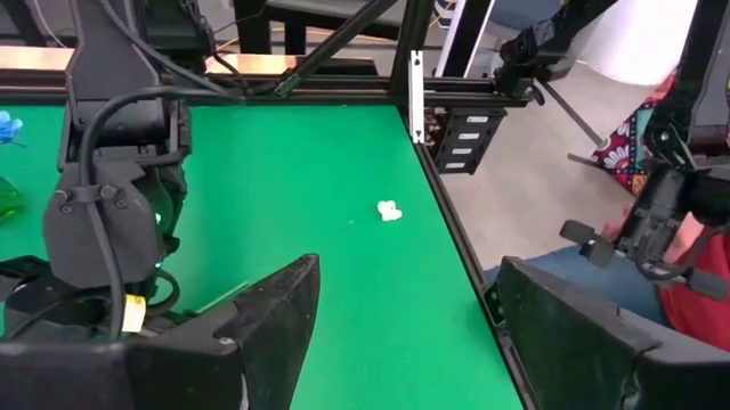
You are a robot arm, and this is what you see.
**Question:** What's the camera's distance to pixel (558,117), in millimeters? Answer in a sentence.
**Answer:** From the viewpoint of this photo, pixel (558,117) is 2369 mm away.

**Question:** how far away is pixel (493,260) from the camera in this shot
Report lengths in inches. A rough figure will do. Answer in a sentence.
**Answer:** Pixel (493,260) sits 61 in from the camera.

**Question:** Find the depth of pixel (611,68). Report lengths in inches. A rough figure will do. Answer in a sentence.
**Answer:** From where the picture was taken, pixel (611,68) is about 111 in away.

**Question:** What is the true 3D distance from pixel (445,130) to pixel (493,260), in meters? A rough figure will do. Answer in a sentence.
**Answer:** Pixel (445,130) and pixel (493,260) sit about 0.94 m from each other.

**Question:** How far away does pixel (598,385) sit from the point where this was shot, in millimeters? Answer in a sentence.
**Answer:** From where the picture was taken, pixel (598,385) is about 62 mm away.

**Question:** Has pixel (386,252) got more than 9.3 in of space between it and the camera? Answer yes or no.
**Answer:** Yes.

